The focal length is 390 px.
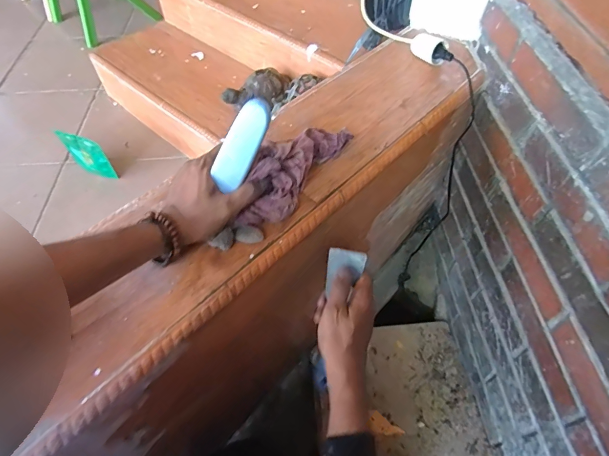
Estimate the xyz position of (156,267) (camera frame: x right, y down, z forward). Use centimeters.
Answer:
(-17.4, 4.7, 45.3)

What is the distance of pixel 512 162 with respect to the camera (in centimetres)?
62.6

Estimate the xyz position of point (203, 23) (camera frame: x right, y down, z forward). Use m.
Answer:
(-0.322, -0.653, 1.235)

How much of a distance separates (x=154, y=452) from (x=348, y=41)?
101.2 centimetres

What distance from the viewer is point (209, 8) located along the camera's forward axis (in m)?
1.194

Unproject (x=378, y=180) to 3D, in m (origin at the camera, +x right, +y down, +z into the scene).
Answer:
(0.110, -0.071, 0.578)

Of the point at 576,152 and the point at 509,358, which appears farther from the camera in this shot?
the point at 509,358

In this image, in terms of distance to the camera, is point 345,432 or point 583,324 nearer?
point 345,432

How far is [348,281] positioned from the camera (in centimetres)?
49.3

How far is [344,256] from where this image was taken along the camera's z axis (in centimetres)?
50.6

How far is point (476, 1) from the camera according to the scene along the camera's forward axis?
2.282 feet

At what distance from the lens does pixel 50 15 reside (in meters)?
1.679

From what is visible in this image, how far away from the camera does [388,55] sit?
716 millimetres

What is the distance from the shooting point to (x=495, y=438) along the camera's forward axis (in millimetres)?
712

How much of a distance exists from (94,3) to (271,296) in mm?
1770

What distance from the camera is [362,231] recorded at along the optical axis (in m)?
0.669

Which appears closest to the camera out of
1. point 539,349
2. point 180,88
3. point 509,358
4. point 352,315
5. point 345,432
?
point 345,432

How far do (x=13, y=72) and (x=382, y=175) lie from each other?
5.363ft

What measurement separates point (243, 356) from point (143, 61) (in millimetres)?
1103

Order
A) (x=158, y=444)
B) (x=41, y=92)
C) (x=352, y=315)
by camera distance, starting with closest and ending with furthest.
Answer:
(x=352, y=315) → (x=158, y=444) → (x=41, y=92)

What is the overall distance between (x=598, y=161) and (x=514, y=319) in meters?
0.290

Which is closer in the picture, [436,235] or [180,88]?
[436,235]

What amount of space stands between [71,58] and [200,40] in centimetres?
61.5
